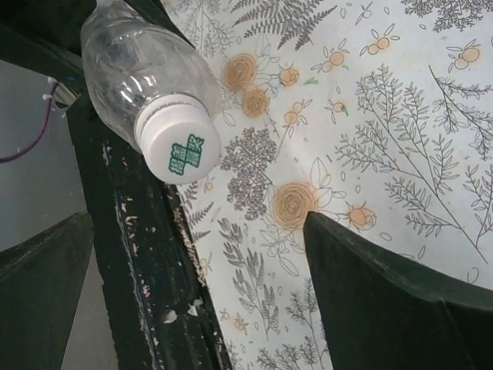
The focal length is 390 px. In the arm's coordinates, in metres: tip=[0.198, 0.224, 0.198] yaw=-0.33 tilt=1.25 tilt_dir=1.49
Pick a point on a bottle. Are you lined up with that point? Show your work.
Bottle: pixel (154, 90)
Spot straight below the gripper: (352, 252)
Gap right in the picture ≈ -0.016 m
Gap up in the picture ≈ 0.056 m
Picture right, in the arm's axes = (cos(yaw), sin(yaw)) = (cos(-0.33), sin(-0.33)) = (0.946, -0.324)
Picture up, in the arm's axes = (-sin(yaw), cos(yaw)) = (0.324, 0.946)
Move = gap right * picture right + gap up * picture up = -0.016 * (0.946, -0.324) + 0.056 * (0.324, 0.946) = (0.003, 0.058) m
New position = tip + move = (0.198, 0.224) + (0.003, 0.058) = (0.201, 0.282) m
Length of the move = sqrt(0.003^2 + 0.058^2) = 0.058 m
Lined up (within 0.02 m)? 0.058 >= 0.02, so no
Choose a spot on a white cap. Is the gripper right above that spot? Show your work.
White cap: pixel (176, 133)
Spot straight below the gripper: (352, 252)
Gap right in the picture ≈ 0.004 m
Gap up in the picture ≈ 0.029 m
Picture right, in the arm's axes = (cos(yaw), sin(yaw)) = (cos(-0.33), sin(-0.33)) = (0.946, -0.324)
Picture up, in the arm's axes = (-sin(yaw), cos(yaw)) = (0.324, 0.946)
Move = gap right * picture right + gap up * picture up = 0.004 * (0.946, -0.324) + 0.029 * (0.324, 0.946) = (0.013, 0.026) m
New position = tip + move = (0.198, 0.224) + (0.013, 0.026) = (0.211, 0.250) m
Length of the move = sqrt(0.013^2 + 0.026^2) = 0.029 m
Lined up (within 0.02 m)? 0.029 >= 0.02, so no
